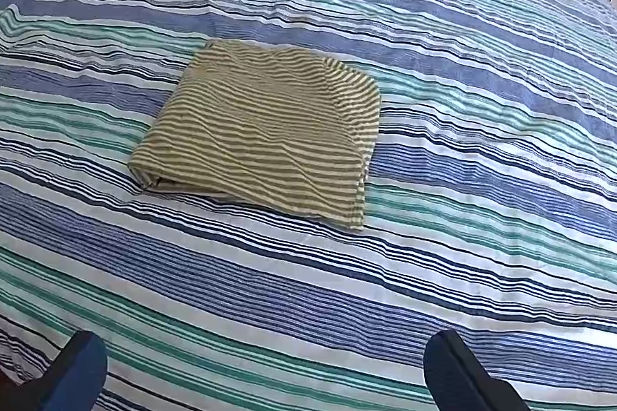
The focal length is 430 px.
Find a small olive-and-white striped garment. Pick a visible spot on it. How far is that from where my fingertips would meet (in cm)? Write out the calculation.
Where the fingertips would meet: pixel (264, 334), depth ≈ 12.9 cm
Small olive-and-white striped garment: pixel (277, 128), depth ≈ 45.7 cm
Ahead = object depth - fingertip depth = 45.7 - 12.9 = 32.8 cm
Right of the fingertips ≈ 1.6 cm
Down from the fingertips ≈ -13.4 cm
Distance = √(ahead² + right² + down²) = √(32.8² + 1.6² + (-13.4)²) = 35.5 cm
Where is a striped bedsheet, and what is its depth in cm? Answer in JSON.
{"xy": [542, 212], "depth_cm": 40.9}
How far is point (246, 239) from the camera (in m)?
0.38
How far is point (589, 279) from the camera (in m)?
0.36
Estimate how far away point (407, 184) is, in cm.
42.5
